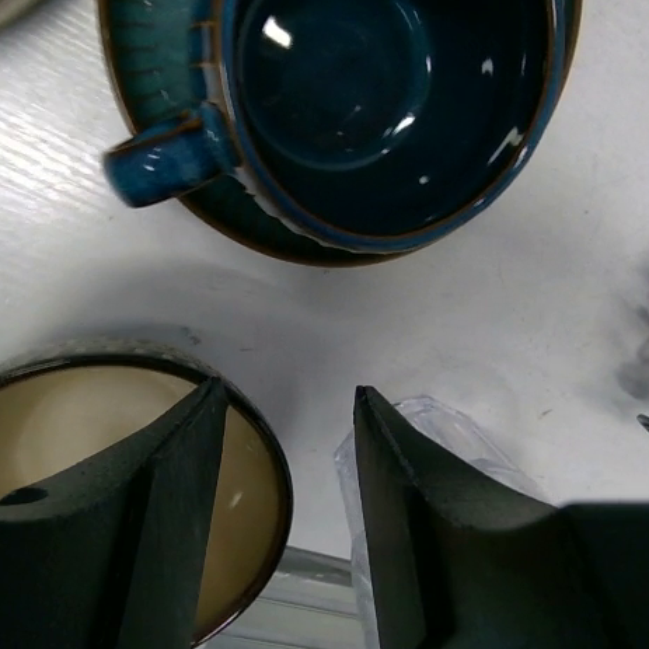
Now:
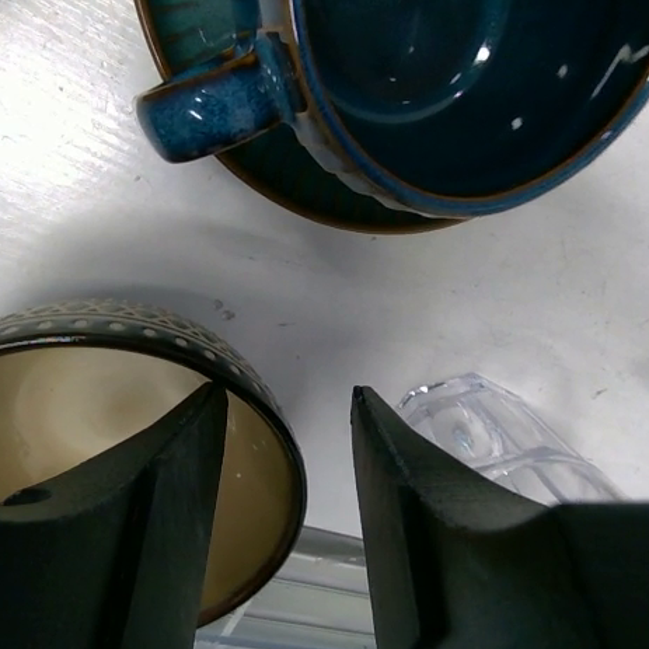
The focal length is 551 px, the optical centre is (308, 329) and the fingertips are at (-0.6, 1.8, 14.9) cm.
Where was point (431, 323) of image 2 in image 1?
[384, 347]
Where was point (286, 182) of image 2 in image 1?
[245, 222]
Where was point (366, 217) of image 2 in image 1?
[315, 253]
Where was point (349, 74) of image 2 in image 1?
[297, 129]
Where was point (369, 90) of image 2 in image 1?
[315, 142]
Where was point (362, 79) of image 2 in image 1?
[309, 133]
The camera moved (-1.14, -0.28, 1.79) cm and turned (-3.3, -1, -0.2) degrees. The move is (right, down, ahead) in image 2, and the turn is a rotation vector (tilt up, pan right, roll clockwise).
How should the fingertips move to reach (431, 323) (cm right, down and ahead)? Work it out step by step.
Match in image 1: (384, 347)
Lens distortion: small
Corrected for the turn = (384, 347) rotated by (3.3, 1, 0.2) degrees = (394, 316)
Disparity in x = 394 − 431 = -37 px
Pixels from centre = 394 − 308 = 86 px
Depth = (focal length × move right − pixels from centre × move ahead) / disparity = (551 × (-1.14) − 86 × 1.79) / (-37) = (-628.14 − 153.94) / (-37) = -782.08 / (-37) = 21.1 cm
Right of the camera = (x − centre x) × depth / focal length = (431 − 308) × 21.1 / 551 = 4.7 cm
Down from the camera = (y − centre y) × depth / focal length = (323 − 329) × 21.1 / 551 = -0.2 cm
From the fingertips = (right, down, depth) − fingertips = (4.7, -0.2, 21.1) − (-0.6, 1.8, 14.9) = (5.3, -2.0, 6.2) cm
Between the fingers? no
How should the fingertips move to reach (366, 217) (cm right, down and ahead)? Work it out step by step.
Match in image 1: (315, 253)
Lens distortion: small
Corrected for the turn = (315, 253) rotated by (3.3, 1, 0.2) degrees = (325, 220)
Disparity in x = 325 − 366 = -41 px
Pixels from centre = 325 − 308 = 17 px
Depth = (focal length × move right − pixels from centre × move ahead) / disparity = (551 × (-1.14) − 17 × 1.79) / (-41) = (-628.14 − 30.43) / (-41) = -658.57 / (-41) = 16.1 cm
Right of the camera = (x − centre x) × depth / focal length = (366 − 308) × 16.1 / 551 = 1.7 cm
Down from the camera = (y − centre y) × depth / focal length = (217 − 329) × 16.1 / 551 = -3.3 cm
From the fingertips = (right, down, depth) − fingertips = (1.7, -3.3, 16.1) − (-0.6, 1.8, 14.9) = (2.3, -5.1, 1.2) cm
Between the fingers? no
